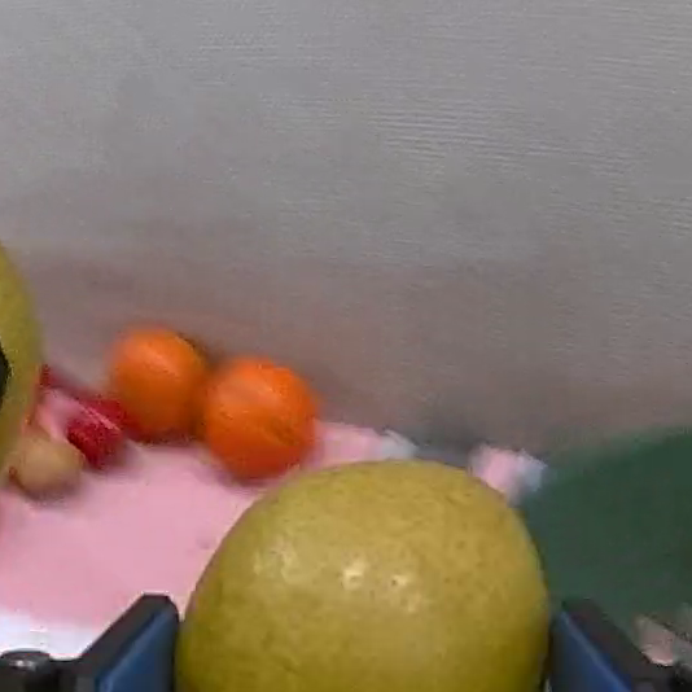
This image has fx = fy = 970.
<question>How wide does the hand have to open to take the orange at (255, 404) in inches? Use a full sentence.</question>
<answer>The real-world width of the orange at (255, 404) is close to 1.7 inches.</answer>
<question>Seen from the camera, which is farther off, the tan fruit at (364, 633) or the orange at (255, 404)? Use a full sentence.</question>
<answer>Out of the tan fruit at (364, 633) and the orange at (255, 404), the one further from the camera is the orange.</answer>
